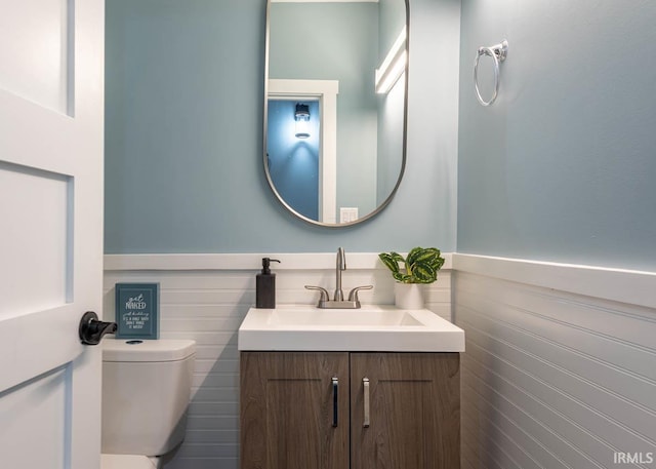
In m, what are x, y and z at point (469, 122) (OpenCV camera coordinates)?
(0.49, -0.38, 1.50)

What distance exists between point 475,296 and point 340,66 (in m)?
0.93

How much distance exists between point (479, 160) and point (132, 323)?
4.28ft

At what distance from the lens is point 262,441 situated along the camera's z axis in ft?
3.73

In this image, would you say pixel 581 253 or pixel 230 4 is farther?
pixel 230 4

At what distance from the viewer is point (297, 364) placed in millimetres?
1147

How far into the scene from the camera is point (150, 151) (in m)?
1.56

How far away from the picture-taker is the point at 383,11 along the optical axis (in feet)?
5.17

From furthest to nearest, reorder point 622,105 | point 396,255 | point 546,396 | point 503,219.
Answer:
point 396,255, point 503,219, point 546,396, point 622,105

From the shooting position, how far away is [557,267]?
94 cm

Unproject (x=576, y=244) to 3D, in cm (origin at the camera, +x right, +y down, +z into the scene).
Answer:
(51, 2, 90)

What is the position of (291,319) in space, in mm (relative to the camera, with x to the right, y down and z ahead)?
(-123, 288, 1478)

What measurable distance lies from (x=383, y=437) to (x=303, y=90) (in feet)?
3.78

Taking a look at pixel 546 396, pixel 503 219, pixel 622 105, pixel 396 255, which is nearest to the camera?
pixel 622 105

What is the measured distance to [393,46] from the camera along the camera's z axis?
1591 mm

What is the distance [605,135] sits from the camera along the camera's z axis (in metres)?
0.82

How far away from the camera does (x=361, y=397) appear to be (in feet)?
3.74

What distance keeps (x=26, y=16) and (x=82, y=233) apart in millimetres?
385

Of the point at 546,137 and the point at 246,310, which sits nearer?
the point at 546,137

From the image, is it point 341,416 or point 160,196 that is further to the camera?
point 160,196

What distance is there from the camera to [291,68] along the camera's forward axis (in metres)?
1.56

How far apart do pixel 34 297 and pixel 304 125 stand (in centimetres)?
105

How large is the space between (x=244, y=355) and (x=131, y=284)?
0.64m
